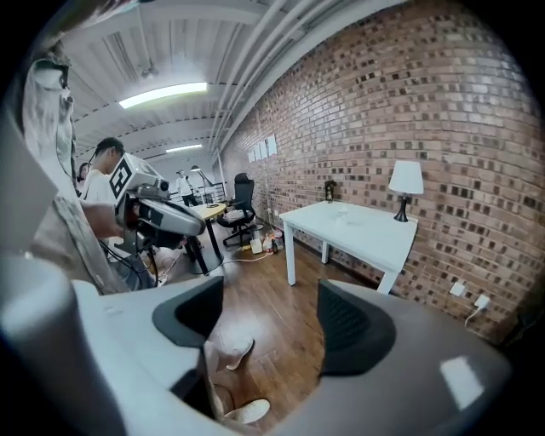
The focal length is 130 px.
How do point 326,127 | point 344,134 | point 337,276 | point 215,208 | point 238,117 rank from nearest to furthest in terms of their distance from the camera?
point 344,134, point 326,127, point 337,276, point 215,208, point 238,117

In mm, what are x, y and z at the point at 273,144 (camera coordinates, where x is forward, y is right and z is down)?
(1758, 18, -1066)

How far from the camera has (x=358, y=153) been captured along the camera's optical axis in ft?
2.805

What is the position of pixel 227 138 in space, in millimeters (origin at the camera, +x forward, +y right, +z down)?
(3373, -1334, -2320)

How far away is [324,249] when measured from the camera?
4.611 feet

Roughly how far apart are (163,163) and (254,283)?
533.9cm

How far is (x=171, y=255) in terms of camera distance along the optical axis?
6.139 feet

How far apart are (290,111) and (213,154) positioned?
4.219 metres

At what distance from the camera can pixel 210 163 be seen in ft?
14.717

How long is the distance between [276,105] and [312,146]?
0.875 meters

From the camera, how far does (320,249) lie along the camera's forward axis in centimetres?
153.6

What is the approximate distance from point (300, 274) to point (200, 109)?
3837 millimetres

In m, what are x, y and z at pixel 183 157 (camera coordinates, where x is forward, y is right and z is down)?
(4.062, -3.384, -2.213)

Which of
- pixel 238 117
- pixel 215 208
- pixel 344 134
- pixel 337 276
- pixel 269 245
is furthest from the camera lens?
pixel 238 117

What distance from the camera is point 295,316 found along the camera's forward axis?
0.919 m

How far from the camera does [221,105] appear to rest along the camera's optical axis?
1817mm

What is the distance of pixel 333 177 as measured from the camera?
1.138m

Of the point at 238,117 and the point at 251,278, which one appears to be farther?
the point at 238,117

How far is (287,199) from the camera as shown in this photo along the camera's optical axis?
1883mm

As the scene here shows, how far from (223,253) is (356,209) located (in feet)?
6.146

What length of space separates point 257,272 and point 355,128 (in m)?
1.755

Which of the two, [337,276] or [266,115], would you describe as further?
[266,115]

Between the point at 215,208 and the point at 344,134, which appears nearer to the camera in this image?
the point at 344,134
